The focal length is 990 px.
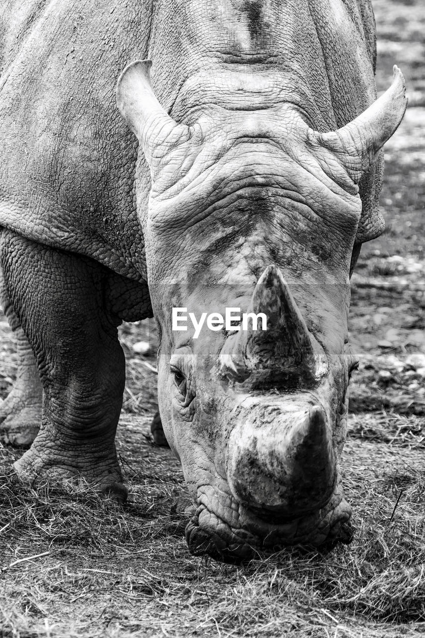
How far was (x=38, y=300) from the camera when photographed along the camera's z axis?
16.1 feet

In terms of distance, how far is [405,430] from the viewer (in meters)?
6.66

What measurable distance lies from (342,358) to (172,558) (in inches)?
47.2

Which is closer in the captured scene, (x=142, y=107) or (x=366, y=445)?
(x=142, y=107)

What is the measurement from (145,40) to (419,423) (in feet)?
11.1

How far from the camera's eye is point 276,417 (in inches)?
127

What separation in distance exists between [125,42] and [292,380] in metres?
1.99

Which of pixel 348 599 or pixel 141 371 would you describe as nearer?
pixel 348 599

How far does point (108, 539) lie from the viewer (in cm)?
445

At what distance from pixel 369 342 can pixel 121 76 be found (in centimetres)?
445

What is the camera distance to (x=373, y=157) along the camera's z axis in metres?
4.15

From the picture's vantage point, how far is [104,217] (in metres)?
4.57

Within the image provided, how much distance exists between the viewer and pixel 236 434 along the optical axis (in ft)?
11.0

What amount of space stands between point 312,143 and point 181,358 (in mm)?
1015

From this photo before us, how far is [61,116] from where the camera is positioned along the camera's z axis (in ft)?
15.1

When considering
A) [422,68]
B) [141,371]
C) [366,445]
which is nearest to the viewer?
[366,445]

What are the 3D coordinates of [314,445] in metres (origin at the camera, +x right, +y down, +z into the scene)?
(0.32, 0.40, 3.14)

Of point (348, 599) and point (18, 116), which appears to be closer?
point (348, 599)

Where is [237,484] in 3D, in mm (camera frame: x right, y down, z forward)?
(87, 562, 3387)

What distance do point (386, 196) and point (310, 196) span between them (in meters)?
8.51

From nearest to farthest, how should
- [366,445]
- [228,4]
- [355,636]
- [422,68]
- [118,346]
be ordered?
[355,636] < [228,4] < [118,346] < [366,445] < [422,68]

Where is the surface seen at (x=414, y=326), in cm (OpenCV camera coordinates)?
(170, 6, 838)

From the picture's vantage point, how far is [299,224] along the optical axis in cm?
381
